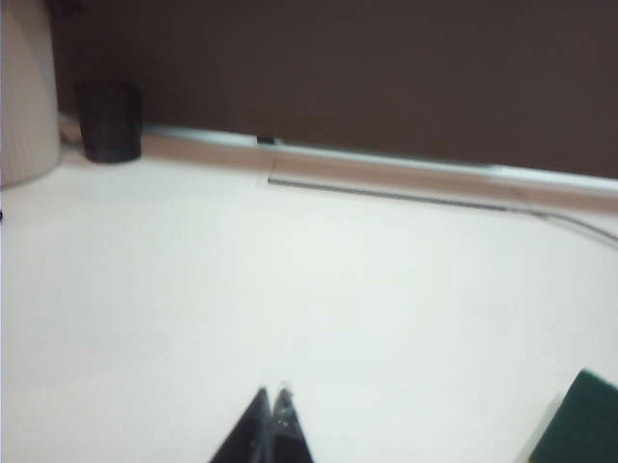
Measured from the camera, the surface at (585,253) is 48.9 cm away.
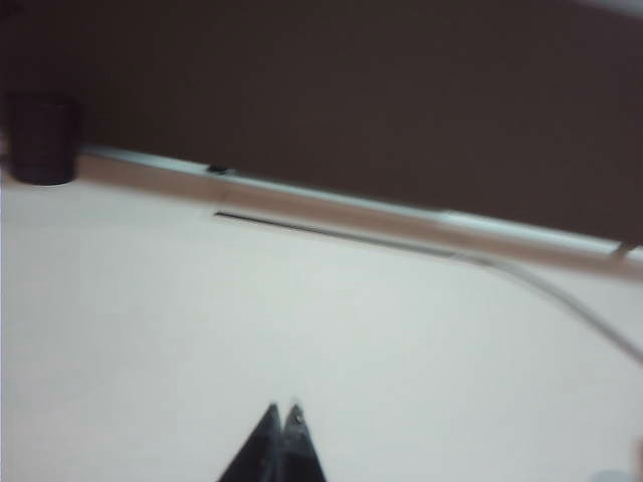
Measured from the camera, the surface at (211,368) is 32.0 cm away.
